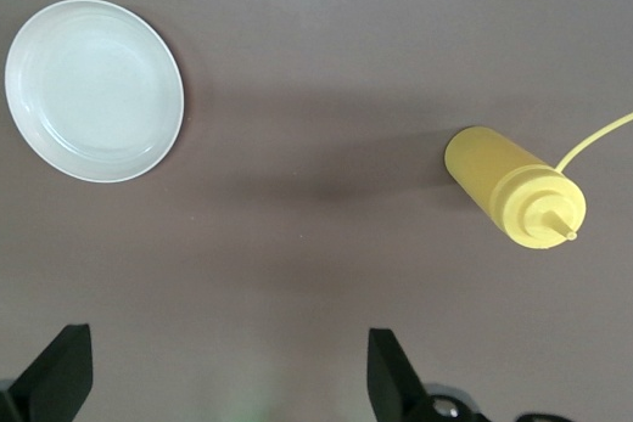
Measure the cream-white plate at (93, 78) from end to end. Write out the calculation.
Physical span ≈ 20.0 cm
Edge pixels: (94, 0), (94, 181)
Span in the image = 181 - 0 = 181 px
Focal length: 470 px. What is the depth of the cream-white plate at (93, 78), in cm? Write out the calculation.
Distance = focal length * physical span / span in the image = 470 * 20.0 / 181 = 51.9 cm
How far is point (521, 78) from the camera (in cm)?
48.2
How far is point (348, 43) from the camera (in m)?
0.487
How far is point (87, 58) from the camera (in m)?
0.516
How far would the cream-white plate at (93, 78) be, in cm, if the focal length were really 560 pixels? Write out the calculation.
Distance = focal length * physical span / span in the image = 560 * 20.0 / 181 = 61.9 cm
